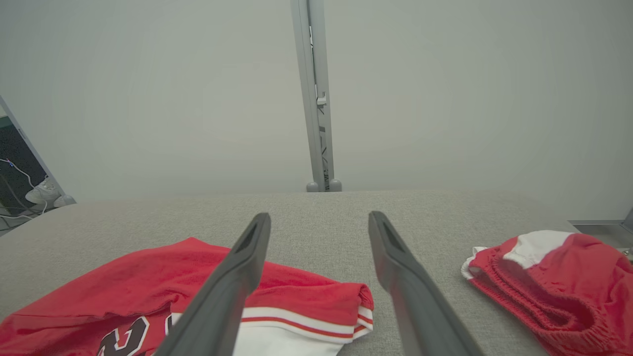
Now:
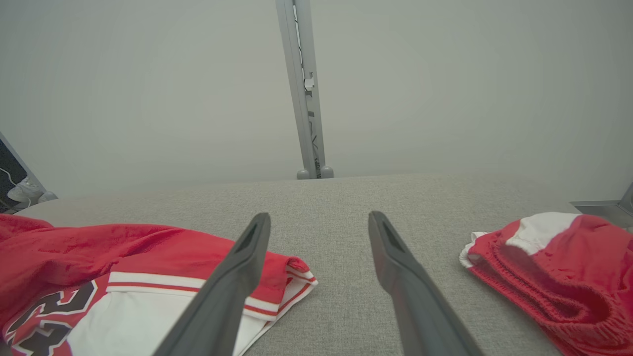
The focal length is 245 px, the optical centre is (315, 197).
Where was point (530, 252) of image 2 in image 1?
[525, 266]
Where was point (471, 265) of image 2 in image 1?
[471, 277]
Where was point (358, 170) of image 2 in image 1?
[365, 184]
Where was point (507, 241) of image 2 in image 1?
[504, 255]
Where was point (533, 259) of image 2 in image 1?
[528, 272]
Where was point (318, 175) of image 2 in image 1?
[327, 187]
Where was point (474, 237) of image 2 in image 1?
[475, 251]
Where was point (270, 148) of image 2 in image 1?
[281, 160]
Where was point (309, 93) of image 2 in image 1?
[321, 108]
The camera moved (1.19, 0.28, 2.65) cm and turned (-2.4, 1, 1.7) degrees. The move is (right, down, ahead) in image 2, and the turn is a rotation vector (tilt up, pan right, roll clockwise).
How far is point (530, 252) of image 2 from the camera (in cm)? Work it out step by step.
Same point in image 1: (525, 266)
Lens distortion: too large to triangulate
Depth by eye ≈ 19.3 cm
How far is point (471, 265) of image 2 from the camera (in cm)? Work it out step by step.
Same point in image 1: (471, 277)
Lens distortion: small
Without the rotation = (471, 277) rotated by (2.4, -1, -1.7) degrees = (465, 261)
Shift in x = 465 − 471 = -6 px, too small to triangulate
Depth by eye ≈ 22.7 cm
